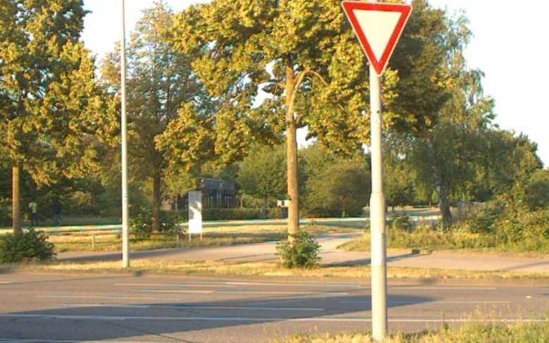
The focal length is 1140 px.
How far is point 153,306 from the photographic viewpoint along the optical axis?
773 inches

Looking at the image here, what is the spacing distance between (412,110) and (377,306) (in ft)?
41.8

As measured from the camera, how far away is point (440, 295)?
22293mm

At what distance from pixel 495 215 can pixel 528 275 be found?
53.1 ft

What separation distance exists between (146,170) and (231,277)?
12.7m

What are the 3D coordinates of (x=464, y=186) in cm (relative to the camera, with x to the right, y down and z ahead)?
(1047, 84, 6330)

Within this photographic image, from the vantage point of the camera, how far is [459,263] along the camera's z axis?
1258 inches

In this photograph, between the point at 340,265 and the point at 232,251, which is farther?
the point at 232,251

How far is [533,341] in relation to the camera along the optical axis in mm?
10272

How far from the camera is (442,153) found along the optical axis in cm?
5832

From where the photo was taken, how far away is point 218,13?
2955 cm

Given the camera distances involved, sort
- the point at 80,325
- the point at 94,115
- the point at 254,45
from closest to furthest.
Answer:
1. the point at 80,325
2. the point at 254,45
3. the point at 94,115

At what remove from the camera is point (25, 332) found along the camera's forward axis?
14.9 m

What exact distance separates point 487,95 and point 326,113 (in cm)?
3034

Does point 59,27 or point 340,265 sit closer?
point 340,265

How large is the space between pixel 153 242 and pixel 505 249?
14331 mm

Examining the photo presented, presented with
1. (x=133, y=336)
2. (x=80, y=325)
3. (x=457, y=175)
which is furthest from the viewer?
(x=457, y=175)

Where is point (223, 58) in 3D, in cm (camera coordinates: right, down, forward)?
(-150, -312, 3287)

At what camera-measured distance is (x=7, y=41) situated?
3506cm

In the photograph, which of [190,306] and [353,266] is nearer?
[190,306]

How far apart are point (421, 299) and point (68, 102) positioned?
658 inches

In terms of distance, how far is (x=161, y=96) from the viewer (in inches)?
1643

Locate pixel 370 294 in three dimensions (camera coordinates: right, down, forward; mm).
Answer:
(1914, 2362, 22851)
